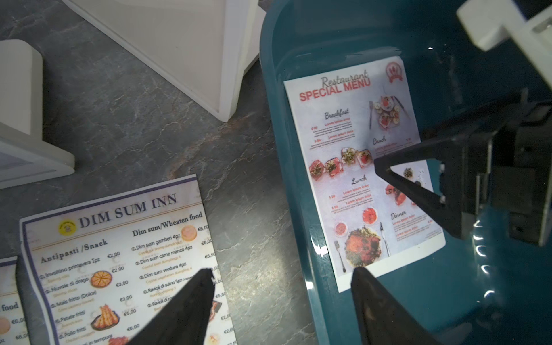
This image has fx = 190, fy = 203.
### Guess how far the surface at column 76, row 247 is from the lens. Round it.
0.16m

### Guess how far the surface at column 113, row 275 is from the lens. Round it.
0.17m

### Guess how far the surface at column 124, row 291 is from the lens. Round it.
0.17m

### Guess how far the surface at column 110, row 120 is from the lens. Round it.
0.17m

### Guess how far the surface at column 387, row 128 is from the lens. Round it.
0.21m

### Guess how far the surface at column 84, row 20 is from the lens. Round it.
0.17m

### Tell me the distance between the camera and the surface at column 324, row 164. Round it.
0.19m

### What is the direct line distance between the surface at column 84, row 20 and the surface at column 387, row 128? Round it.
0.30m

